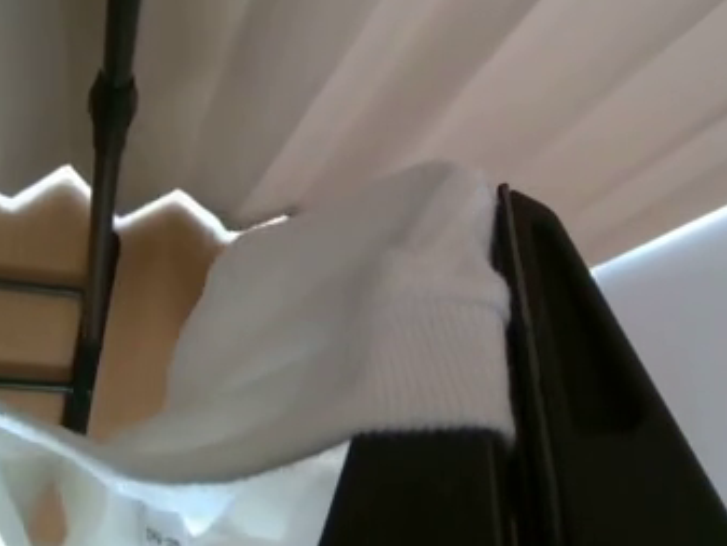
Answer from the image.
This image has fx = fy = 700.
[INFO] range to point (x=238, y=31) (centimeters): 91.3
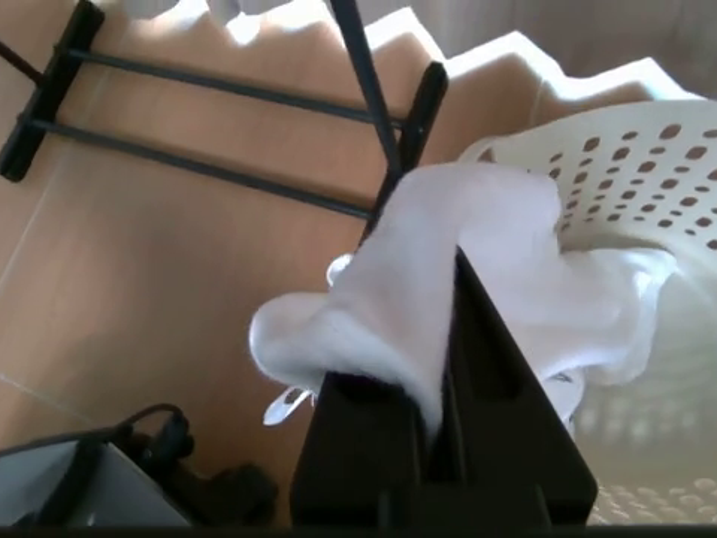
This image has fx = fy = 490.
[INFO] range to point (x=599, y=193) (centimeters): 55.4
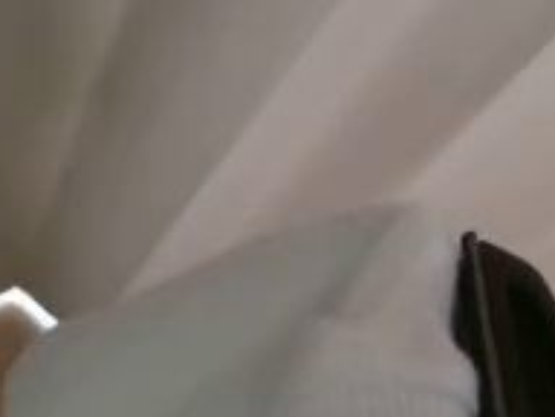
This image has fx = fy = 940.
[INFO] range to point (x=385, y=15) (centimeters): 70.4
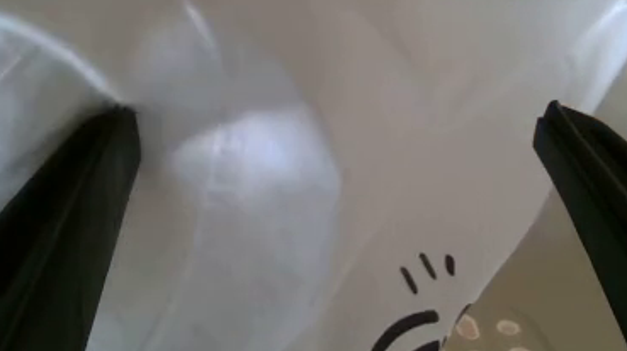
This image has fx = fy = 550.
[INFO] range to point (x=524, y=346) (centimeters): 41.1
